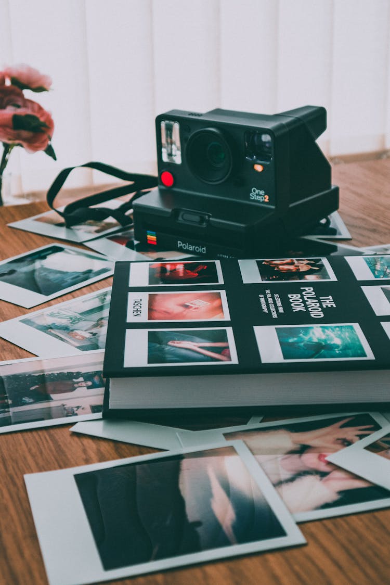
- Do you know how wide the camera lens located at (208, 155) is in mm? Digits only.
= 38
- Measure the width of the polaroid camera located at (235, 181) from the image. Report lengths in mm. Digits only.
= 102
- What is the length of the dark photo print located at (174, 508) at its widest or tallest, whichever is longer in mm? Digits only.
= 83
